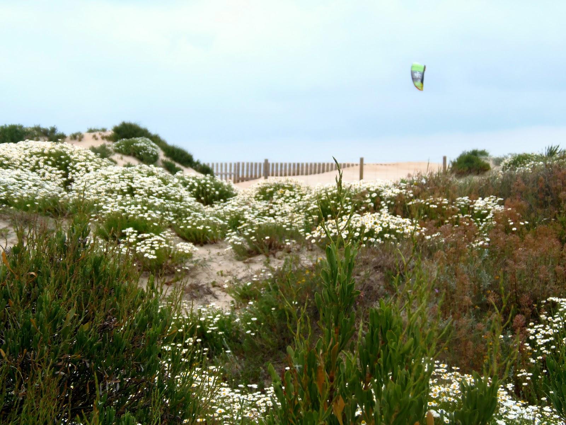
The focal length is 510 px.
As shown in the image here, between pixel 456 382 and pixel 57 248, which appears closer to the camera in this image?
pixel 57 248

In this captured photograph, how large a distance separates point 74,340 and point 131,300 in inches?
14.9

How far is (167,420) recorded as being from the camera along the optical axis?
109 inches

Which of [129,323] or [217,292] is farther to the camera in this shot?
[217,292]

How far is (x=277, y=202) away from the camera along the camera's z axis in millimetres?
12148

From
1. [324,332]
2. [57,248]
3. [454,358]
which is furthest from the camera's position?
[454,358]

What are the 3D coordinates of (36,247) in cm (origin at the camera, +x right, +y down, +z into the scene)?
(-146, 21, 300)

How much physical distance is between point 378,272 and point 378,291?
47 centimetres

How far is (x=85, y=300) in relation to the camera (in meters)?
2.87

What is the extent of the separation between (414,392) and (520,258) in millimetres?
5300

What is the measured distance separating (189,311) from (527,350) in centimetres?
395

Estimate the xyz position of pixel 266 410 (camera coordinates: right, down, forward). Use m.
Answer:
(-0.13, 1.59, 4.06)

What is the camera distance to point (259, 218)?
10.4 m

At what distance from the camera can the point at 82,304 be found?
266 centimetres

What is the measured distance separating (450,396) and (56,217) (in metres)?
7.66

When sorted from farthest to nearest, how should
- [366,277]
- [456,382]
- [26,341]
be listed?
[366,277] > [456,382] > [26,341]

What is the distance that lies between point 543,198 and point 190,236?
6.59 meters

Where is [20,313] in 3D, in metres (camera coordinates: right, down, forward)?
(-1.29, 0.50, 2.49)

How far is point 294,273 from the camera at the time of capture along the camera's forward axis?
21.3ft

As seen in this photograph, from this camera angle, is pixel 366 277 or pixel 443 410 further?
pixel 366 277

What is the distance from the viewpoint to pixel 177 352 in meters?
3.03

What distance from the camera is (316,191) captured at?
36.9ft

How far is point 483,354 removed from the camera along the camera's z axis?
4715mm
